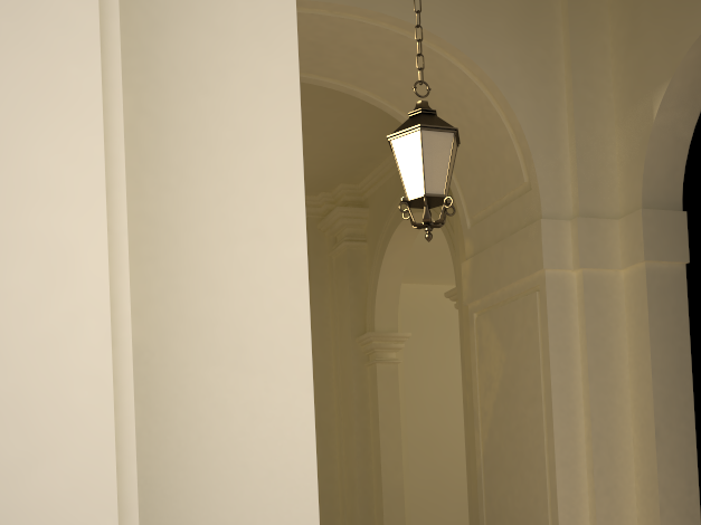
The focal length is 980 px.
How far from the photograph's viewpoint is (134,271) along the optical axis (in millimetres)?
2640

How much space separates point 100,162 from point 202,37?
0.73m

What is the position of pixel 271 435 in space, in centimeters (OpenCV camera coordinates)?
(-22, 47, 265)

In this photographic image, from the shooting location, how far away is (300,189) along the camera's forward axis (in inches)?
113

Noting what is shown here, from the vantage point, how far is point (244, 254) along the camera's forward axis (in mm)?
2759

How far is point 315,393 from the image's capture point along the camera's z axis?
15.4 m

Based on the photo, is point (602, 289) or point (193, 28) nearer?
point (193, 28)

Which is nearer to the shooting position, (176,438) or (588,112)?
(176,438)

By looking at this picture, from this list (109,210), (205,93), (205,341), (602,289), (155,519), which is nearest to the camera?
(109,210)

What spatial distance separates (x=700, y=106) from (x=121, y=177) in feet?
23.3

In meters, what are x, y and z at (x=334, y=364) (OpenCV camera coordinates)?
(-0.24, 1.60, 15.50)

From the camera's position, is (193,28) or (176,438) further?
(193,28)

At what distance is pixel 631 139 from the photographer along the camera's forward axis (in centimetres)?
868

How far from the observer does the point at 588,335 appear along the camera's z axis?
8327 millimetres

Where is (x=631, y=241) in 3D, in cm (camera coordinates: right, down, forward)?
(234, -15, 846)

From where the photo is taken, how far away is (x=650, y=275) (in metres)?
8.32

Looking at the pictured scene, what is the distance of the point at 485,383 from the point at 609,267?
1601 millimetres

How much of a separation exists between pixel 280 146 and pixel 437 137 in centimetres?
356

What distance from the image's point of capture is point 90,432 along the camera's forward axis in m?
2.11

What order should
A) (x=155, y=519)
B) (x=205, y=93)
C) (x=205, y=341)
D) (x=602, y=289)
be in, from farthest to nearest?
1. (x=602, y=289)
2. (x=205, y=93)
3. (x=205, y=341)
4. (x=155, y=519)

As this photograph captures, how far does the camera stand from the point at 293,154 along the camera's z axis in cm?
289

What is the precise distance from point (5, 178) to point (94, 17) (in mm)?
430

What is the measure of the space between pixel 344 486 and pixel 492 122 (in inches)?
300
